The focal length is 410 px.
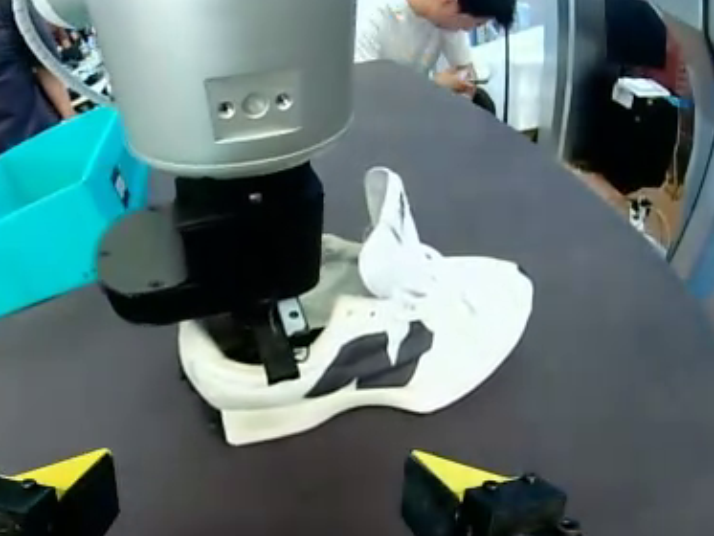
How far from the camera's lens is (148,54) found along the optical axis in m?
0.094

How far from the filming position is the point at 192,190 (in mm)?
157

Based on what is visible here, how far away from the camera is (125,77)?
0.102m

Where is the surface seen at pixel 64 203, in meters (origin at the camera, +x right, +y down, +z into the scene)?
(-0.317, -0.080, 0.359)

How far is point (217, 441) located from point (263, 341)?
0.147 metres

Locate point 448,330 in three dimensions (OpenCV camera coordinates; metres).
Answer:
(0.068, 0.043, 0.287)

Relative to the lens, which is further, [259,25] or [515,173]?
[515,173]

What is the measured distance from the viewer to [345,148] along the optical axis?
0.629 meters

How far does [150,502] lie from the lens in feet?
0.807

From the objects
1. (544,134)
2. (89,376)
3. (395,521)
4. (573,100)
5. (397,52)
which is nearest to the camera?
(395,521)

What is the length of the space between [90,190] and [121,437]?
270 mm

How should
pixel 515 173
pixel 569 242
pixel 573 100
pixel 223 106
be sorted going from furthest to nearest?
pixel 573 100 > pixel 515 173 > pixel 569 242 > pixel 223 106

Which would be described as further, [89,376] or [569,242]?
[569,242]

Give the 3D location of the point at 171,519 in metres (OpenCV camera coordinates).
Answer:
(-0.131, 0.190, 0.237)

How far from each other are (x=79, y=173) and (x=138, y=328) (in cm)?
49.4

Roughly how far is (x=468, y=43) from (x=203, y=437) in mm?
1421

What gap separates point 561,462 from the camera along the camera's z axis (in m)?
0.263

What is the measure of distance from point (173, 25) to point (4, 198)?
769mm

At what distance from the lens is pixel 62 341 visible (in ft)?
1.215

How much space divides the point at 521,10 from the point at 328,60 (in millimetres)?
2759

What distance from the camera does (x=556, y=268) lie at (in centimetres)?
41.2

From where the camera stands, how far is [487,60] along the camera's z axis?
6.002ft
